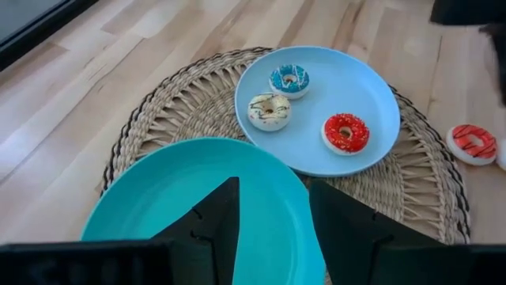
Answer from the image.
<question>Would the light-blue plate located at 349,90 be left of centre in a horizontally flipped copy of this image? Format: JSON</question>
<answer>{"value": "yes"}</answer>
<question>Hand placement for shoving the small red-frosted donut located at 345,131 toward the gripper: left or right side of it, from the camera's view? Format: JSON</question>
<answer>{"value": "right"}</answer>
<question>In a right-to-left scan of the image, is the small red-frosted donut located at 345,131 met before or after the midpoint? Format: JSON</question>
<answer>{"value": "before"}</answer>
